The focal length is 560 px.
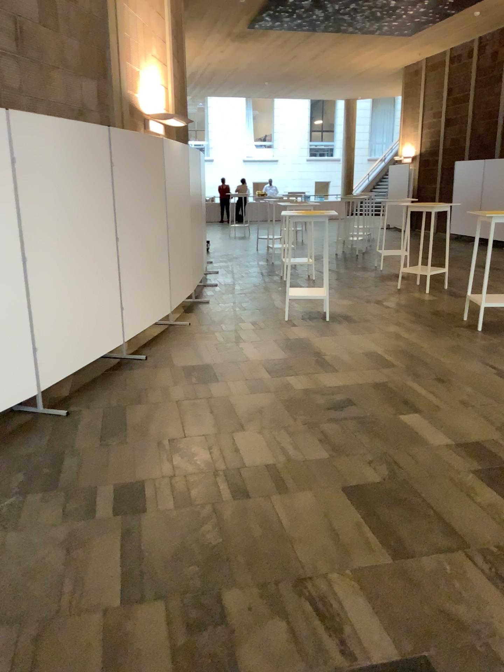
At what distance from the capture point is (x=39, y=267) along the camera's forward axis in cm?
366

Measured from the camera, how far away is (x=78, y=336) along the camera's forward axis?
4.23 metres

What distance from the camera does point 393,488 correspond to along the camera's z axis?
2830 mm

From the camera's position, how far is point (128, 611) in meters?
2.03

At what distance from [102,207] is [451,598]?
3.67m

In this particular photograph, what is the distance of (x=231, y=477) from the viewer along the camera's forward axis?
9.69 feet

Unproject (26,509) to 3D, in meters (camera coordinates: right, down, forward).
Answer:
(-1.10, 0.85, 2.70)

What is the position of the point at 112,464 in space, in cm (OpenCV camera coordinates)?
(-78, 73, 310)

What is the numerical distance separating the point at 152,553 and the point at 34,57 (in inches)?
134

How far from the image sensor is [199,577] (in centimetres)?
221

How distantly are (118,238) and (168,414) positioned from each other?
1.78 m

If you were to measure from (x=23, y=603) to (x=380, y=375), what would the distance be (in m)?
3.11

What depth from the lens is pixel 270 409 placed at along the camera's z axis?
383cm

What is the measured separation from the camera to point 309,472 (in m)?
3.00

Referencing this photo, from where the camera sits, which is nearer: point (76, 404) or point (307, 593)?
point (307, 593)

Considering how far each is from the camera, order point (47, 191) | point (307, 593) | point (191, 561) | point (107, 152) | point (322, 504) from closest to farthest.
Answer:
point (307, 593) < point (191, 561) < point (322, 504) < point (47, 191) < point (107, 152)

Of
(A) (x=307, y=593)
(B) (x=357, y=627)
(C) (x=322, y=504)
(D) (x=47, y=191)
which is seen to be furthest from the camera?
(D) (x=47, y=191)

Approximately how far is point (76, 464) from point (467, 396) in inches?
106

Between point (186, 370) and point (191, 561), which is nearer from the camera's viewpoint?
point (191, 561)

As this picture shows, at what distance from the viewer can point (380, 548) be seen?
237cm

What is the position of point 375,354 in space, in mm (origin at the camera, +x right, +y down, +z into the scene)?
(1091, 182, 4973)

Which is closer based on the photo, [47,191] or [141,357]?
[47,191]

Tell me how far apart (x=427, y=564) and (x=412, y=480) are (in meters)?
0.66
